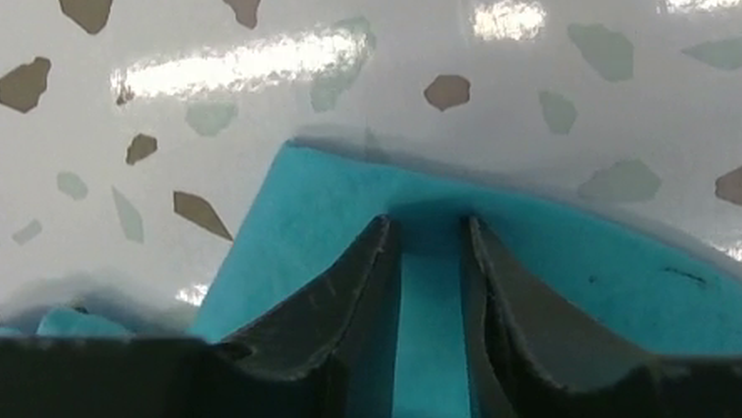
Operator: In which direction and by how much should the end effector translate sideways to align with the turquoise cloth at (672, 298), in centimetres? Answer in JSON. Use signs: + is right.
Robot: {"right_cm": 5.3}
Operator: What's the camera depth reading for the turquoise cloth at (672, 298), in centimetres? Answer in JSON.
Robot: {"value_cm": 14.2}
